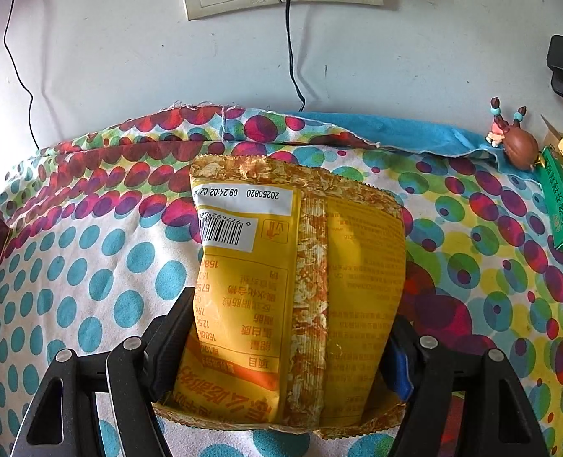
Query: distance camera the spot at column 406, row 276
(Unit: inches)
Result: About 5.1 in
Query: Checking: how far is the spot at column 201, row 362 from my camera right now, in inches?
Result: About 3.0 in
Query: Locate a dotted cloth and estimate the distance from the camera (inches).
Result: column 69, row 254, 6.4 in
Query: Does the photo show a yellow snack bag? Answer yes or no.
Result: Yes
